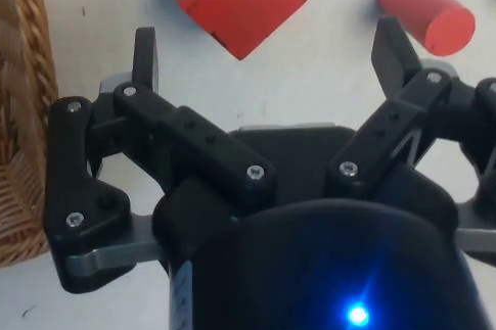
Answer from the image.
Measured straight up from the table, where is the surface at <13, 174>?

24 millimeters

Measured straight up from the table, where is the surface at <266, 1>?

50 millimeters

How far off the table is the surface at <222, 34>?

50 millimeters

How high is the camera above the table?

336 millimeters

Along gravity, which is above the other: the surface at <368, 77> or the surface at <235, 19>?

the surface at <235, 19>

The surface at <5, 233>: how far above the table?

57 millimeters

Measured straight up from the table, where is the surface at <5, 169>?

17 millimeters

